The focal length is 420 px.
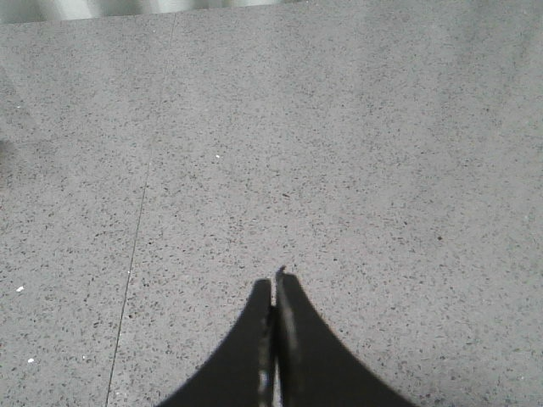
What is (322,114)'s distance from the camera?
436 millimetres

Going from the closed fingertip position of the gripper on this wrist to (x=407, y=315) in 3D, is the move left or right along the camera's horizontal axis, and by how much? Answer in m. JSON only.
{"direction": "right", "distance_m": 0.092}

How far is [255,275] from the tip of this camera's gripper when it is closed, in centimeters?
19.8

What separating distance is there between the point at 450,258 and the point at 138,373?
0.234 m

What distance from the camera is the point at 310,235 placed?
33.4cm

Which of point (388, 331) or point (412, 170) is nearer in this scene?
point (388, 331)

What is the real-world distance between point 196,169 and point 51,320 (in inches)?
6.65

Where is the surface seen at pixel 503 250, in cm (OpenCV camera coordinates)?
(17.7, 4.3, 31.9)

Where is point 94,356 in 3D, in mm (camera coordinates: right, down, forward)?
(-114, 107, 277)

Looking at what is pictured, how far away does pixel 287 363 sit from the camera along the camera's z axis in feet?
0.269

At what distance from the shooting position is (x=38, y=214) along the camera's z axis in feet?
1.177

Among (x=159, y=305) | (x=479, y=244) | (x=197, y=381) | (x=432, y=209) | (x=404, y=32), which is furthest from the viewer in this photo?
(x=404, y=32)

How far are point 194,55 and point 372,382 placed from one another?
0.510 m

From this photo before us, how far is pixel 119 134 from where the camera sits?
0.425 meters

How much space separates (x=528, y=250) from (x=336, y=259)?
0.473 ft

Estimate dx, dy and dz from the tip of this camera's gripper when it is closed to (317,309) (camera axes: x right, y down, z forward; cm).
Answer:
(3.1, 4.9, 17.6)

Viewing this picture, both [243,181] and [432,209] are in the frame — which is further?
[243,181]

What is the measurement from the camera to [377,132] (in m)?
0.413

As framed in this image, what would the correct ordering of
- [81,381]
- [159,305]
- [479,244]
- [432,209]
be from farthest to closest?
[432,209]
[479,244]
[159,305]
[81,381]

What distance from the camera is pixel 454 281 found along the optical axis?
0.994 ft

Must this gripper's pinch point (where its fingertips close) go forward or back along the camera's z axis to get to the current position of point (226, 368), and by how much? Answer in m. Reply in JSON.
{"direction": "back", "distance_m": 0.044}

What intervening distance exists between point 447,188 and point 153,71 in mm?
352

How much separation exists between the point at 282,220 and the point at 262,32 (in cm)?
31.3

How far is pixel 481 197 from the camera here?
13.94 inches

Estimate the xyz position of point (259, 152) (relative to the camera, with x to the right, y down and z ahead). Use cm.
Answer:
(-0.9, -4.0, 40.0)

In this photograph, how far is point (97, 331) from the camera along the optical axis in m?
0.288

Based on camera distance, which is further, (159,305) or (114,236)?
(114,236)
